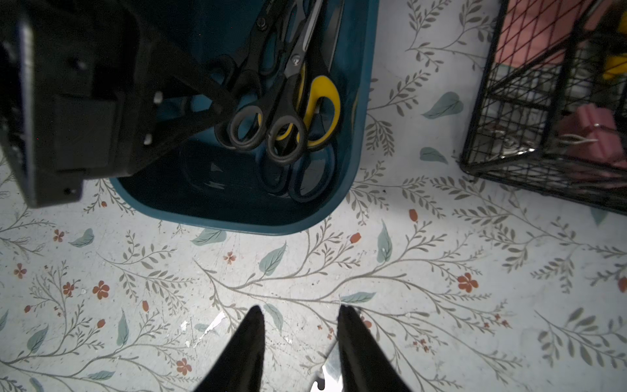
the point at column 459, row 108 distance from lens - 182 mm
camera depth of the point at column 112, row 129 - 83 mm
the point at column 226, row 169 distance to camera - 195 mm
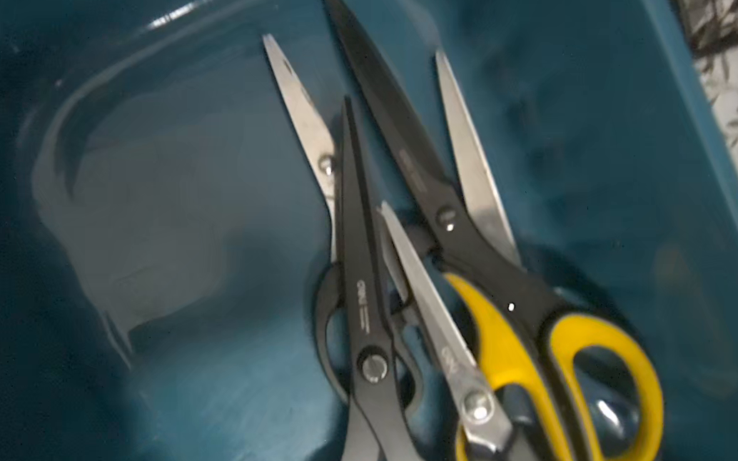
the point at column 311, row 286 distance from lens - 148 mm
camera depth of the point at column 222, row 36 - 144 mm
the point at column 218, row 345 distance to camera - 141 mm
